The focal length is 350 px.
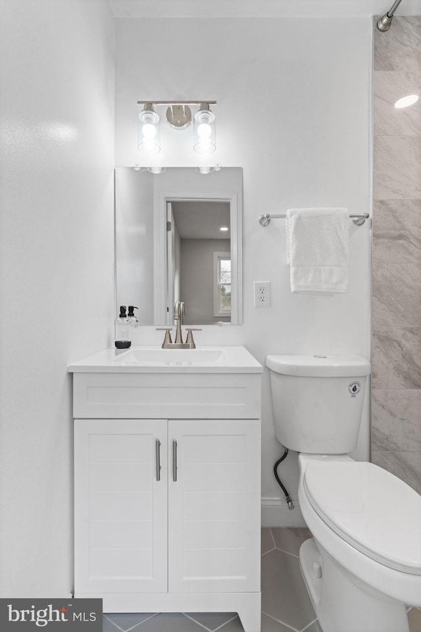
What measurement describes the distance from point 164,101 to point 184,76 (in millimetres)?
153

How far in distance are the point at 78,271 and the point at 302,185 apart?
110cm

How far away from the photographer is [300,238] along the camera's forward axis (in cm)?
151

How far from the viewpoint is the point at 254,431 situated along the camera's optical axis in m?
1.09

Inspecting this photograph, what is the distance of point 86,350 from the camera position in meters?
1.28

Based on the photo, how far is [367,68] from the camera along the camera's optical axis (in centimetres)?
165

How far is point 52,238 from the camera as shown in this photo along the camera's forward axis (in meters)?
1.01

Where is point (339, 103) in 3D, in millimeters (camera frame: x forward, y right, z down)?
(1643, 609, -1006)

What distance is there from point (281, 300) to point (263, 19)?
133cm

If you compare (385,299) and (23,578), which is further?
(385,299)

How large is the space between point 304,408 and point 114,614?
3.19 feet

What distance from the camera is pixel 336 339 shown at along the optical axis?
1652 millimetres

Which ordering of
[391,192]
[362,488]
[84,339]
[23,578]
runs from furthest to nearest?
[391,192]
[84,339]
[362,488]
[23,578]

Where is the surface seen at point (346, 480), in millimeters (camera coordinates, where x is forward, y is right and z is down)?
(1116, 437, 529)

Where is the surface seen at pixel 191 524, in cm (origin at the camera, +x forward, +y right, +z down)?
(109, -6, 65)

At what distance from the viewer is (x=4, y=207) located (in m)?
0.78

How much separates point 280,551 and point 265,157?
5.75 ft

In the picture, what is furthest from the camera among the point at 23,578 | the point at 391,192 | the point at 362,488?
the point at 391,192

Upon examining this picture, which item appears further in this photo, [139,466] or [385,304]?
[385,304]

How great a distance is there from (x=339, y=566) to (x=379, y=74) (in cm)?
200

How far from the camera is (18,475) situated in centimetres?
83

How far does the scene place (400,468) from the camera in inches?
63.3
